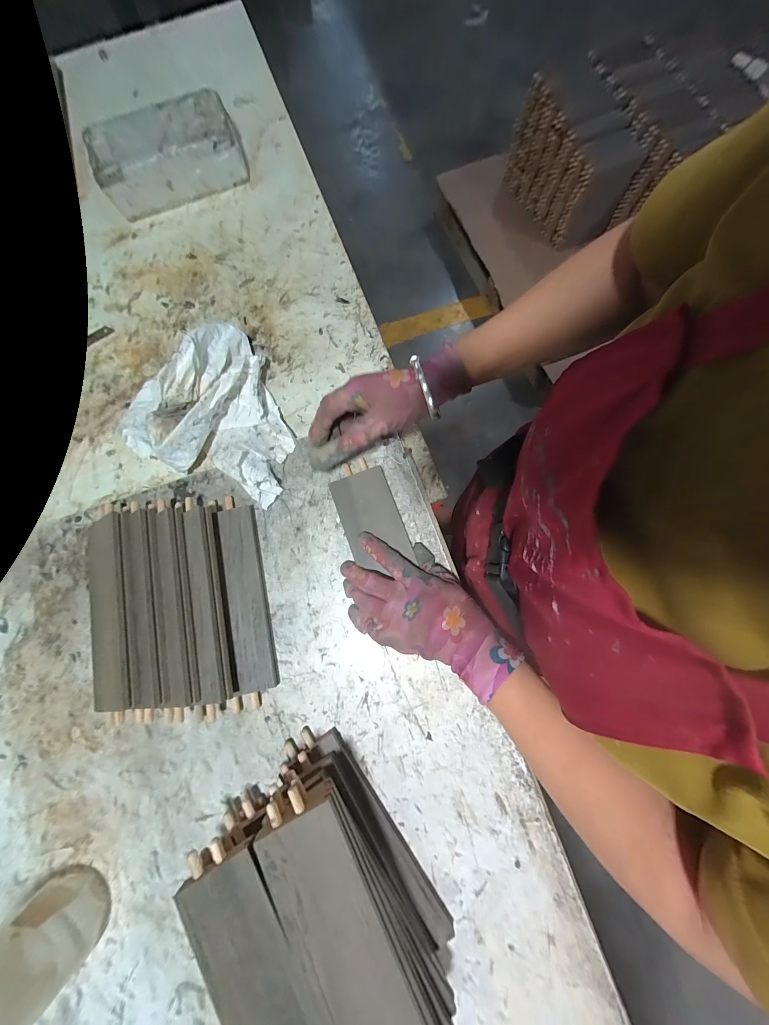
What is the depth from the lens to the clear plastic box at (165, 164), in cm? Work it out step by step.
Edges: (94, 180), (239, 132)
True size across the view ≈ 23.6 cm
Size in the image = √((239 - 94)² + (180 - 132)²) = 153 px
Focal length ≈ 330 px
Distance = focal length · true size / size in the image = 330 · 23.6 / 153 = 50.9 cm
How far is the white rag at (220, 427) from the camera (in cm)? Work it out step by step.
Edges: (145, 382), (294, 449)
True size across the view ≈ 20.5 cm
Size in the image = √((294 - 145)² + (449 - 382)²) = 163 px
Distance = focal length · true size / size in the image = 330 · 20.5 / 163 = 41.5 cm
